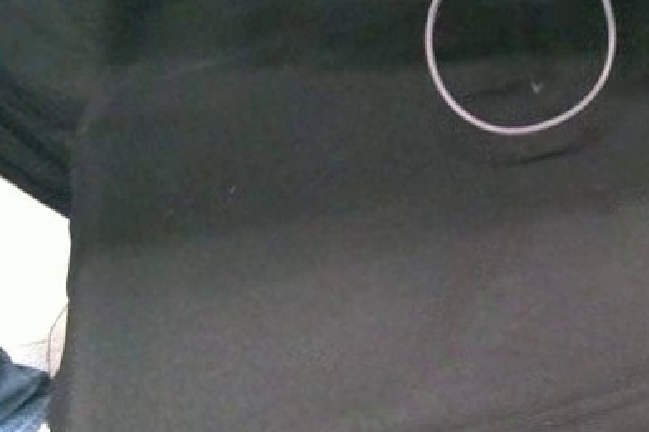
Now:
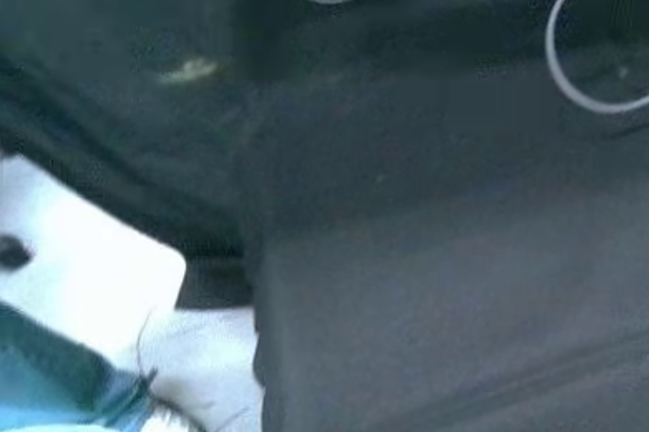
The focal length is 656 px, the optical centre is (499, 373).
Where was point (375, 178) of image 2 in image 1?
[225, 189]
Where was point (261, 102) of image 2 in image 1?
[109, 85]
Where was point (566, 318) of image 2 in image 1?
[422, 385]
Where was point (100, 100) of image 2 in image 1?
[0, 69]
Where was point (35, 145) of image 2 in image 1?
out of view
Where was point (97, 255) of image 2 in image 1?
[15, 236]
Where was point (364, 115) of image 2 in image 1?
[226, 112]
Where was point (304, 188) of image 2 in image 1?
[138, 194]
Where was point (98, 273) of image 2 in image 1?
[14, 256]
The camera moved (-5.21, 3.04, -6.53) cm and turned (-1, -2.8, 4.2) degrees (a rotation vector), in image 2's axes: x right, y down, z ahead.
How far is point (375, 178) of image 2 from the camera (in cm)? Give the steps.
Same point in image 1: (225, 189)
Lens distortion: small
With the camera's turn undone = (225, 189) rotated by (1, 2.8, -4.2) degrees = (248, 199)
Parallax in x = 248 - 375 = -127 px
Pixels from centre = 248 - 499 = -251 px
Depth = (focal length * move right - pixels from centre * move ahead) / parallax = (656 * (-5.21) - (-251) * (-6.53)) / (-127) = (-3417.76 - 1639.03) / (-127) = -5056.79 / (-127) = 39.8 cm
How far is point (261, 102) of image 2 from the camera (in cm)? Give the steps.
Same point in image 1: (109, 85)
Lens distortion: small
With the camera's turn undone = (109, 85) rotated by (1, 2.8, -4.2) degrees = (129, 107)
Parallax in x = 129 - 261 = -132 px
Pixels from centre = 129 - 499 = -370 px
Depth = (focal length * move right - pixels from centre * move ahead) / parallax = (656 * (-5.21) - (-370) * (-6.53)) / (-132) = (-3417.76 - 2416.1) / (-132) = -5833.86 / (-132) = 44.2 cm
